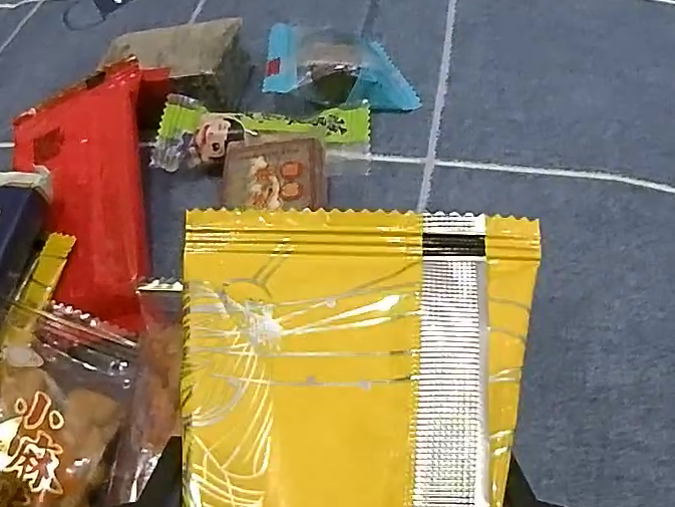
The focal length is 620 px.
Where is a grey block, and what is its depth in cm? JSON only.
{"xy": [190, 53], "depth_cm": 22.3}
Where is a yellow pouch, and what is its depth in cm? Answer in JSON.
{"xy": [330, 415], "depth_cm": 10.6}
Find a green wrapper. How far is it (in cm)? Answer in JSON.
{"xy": [244, 125], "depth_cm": 21.1}
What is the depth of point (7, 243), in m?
0.174
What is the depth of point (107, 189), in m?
0.198
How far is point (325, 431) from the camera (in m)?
0.105
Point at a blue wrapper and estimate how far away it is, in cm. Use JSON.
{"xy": [335, 68], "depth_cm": 21.4}
